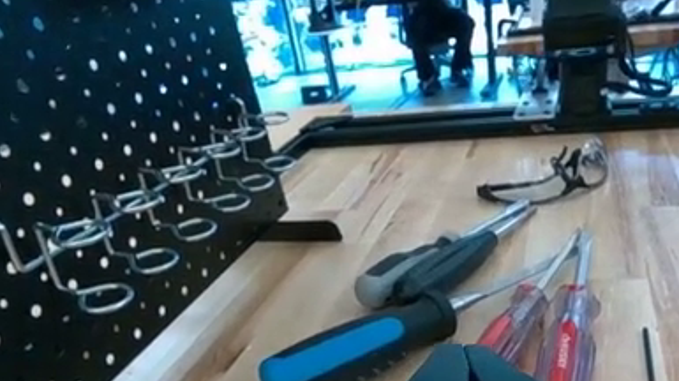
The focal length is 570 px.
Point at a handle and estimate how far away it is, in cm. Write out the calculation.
Location: (348, 353)
Edge pixels: (345, 323), (372, 377)
Apparent size = sqrt((372 - 345)^2 + (377 - 323)^2) = 60 px
True size ≈ 3.6 cm
Depth = focal length * true size / apparent size = 570 * 3.6 / 60 = 34.2 cm
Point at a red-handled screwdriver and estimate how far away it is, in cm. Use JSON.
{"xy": [565, 366], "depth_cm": 32.3}
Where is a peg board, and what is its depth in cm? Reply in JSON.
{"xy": [46, 62], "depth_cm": 30.0}
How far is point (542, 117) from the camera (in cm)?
72.3
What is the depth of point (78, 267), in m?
0.317
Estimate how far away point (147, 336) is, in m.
0.377
